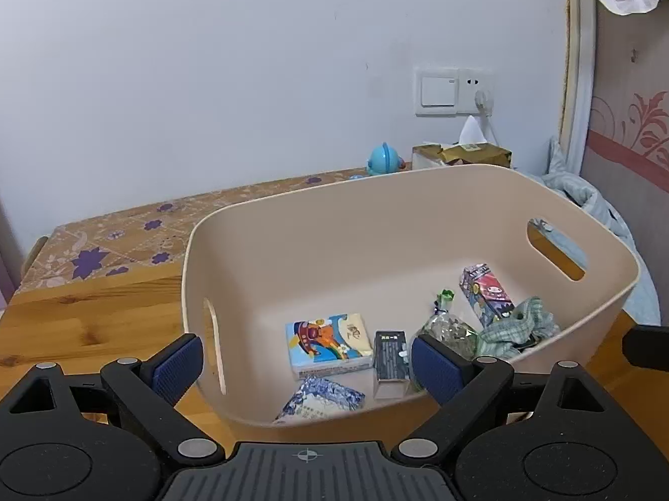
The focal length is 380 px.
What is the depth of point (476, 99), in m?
0.62
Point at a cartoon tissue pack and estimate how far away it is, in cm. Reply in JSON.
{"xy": [326, 340], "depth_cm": 29.4}
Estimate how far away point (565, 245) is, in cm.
50.2
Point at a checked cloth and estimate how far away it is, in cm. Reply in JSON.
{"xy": [518, 329], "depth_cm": 24.4}
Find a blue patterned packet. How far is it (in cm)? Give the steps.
Pixel: (324, 398)
Endpoints: (288, 400), (362, 393)
Apparent span = sqrt((362 - 288)^2 + (400 - 393)^2) = 74 px
Physical span ≈ 5.2 cm
Depth = focal length * physical span / apparent span = 380 * 5.2 / 74 = 26.7 cm
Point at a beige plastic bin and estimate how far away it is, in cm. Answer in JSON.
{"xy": [358, 217], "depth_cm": 32.9}
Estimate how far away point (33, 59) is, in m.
0.42
